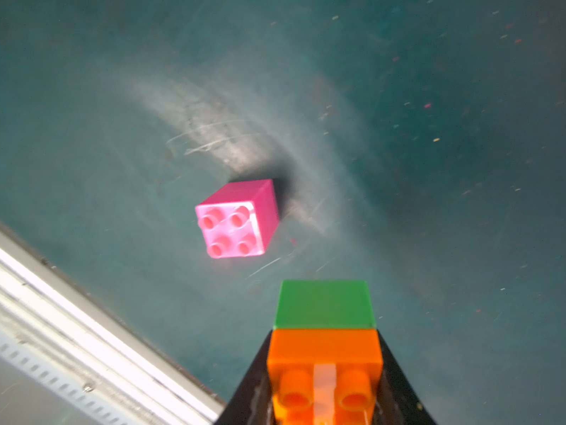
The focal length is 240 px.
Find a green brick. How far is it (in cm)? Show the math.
Position in the image: (317, 304)
Opposite edges: (278, 304), (371, 304)
Size in pixels = 371 - 278 = 93 px
Real size ≈ 3.2 cm
Depth = focal length × real size / size in pixels = 240 × 3.2 / 93 = 8.3 cm
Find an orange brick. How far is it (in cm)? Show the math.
Position in the image: (324, 365)
Opposite edges: (269, 377), (379, 377)
Size in pixels = 379 - 269 = 110 px
Real size ≈ 3.3 cm
Depth = focal length × real size / size in pixels = 240 × 3.3 / 110 = 7.2 cm
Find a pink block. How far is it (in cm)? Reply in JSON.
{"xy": [237, 216], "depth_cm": 12.9}
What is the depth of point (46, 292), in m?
0.216
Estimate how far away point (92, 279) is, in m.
0.208
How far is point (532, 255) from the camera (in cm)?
17.3
